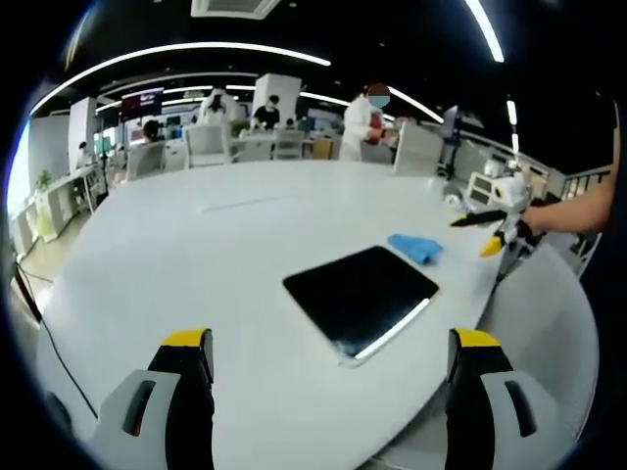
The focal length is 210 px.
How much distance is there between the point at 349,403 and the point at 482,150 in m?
6.89

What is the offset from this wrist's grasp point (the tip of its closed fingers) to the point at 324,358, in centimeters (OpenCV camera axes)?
(0.3, 8.4, 8.2)

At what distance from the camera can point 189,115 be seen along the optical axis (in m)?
3.91

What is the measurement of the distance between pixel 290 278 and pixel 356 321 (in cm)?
11.9

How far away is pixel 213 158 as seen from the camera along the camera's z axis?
160.1 cm

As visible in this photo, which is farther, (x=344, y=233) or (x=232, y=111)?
(x=232, y=111)

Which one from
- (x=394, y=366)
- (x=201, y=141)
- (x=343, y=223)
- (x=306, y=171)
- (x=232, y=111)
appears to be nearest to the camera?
(x=394, y=366)

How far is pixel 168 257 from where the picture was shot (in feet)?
1.00

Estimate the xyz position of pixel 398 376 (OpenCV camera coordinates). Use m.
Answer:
(0.084, 0.158, 0.190)

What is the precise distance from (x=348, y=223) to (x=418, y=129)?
1070mm

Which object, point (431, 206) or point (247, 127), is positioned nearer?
point (431, 206)

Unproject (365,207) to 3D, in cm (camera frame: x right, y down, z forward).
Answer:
(13.1, -10.3, 64.8)

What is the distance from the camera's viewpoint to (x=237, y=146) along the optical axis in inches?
103.55

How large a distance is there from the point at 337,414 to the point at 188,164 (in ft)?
6.96

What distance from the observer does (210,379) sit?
72 millimetres

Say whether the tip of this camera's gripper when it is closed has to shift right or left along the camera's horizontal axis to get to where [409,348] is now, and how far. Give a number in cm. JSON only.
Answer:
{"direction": "right", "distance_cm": 11.1}

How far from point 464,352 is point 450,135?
2166 mm

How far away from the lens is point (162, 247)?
12.76 inches

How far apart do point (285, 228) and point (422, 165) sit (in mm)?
1305

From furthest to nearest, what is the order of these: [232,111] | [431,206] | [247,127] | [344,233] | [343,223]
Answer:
[247,127] → [232,111] → [431,206] → [343,223] → [344,233]

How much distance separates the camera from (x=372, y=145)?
1622 millimetres

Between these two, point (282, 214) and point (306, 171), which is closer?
point (282, 214)

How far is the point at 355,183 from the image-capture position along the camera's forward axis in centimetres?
90.4

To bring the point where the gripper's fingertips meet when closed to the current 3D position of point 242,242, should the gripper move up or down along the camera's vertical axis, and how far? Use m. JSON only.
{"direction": "up", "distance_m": 0.044}

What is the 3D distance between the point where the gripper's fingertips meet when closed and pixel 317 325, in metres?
0.13

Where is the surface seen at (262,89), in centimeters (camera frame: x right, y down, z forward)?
(-178.7, -426.8, 459.1)

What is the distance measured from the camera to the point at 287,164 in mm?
1109
